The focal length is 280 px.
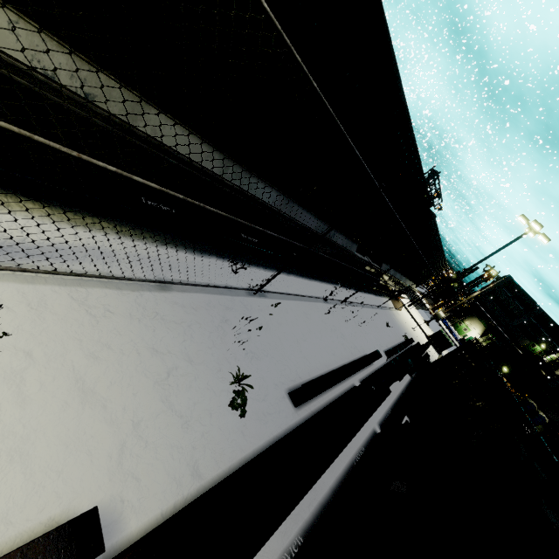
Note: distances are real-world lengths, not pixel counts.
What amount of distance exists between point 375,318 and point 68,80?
41.0 ft

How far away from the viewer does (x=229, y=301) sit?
503cm

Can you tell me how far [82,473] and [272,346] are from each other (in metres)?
3.31

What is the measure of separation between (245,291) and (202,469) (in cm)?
319

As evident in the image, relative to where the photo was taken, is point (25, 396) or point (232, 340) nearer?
point (25, 396)

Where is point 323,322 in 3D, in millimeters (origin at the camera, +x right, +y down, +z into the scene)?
(1226, 1202, 7770)

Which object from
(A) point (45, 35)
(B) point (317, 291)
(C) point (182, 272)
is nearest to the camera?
(A) point (45, 35)

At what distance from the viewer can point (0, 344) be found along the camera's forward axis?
2273 mm

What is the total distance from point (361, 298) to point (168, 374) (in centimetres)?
1053

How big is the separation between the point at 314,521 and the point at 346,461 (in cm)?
142

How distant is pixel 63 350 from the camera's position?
259 cm

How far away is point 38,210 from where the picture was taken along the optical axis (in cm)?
306

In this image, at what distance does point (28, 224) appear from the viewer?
9.57 feet

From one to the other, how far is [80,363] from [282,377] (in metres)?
3.04

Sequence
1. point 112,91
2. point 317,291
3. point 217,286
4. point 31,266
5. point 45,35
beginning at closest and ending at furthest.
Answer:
point 45,35
point 112,91
point 31,266
point 217,286
point 317,291

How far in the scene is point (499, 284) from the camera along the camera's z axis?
59094mm

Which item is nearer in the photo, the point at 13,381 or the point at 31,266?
the point at 13,381

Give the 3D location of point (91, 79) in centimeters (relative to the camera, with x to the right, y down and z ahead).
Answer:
(-161, -171, 239)

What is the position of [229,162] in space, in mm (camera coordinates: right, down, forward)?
(-684, -1599, 3805)

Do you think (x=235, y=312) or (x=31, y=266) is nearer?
(x=31, y=266)

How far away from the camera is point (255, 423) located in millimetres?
3758

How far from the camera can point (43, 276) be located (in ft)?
9.21

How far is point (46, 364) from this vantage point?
2428 millimetres
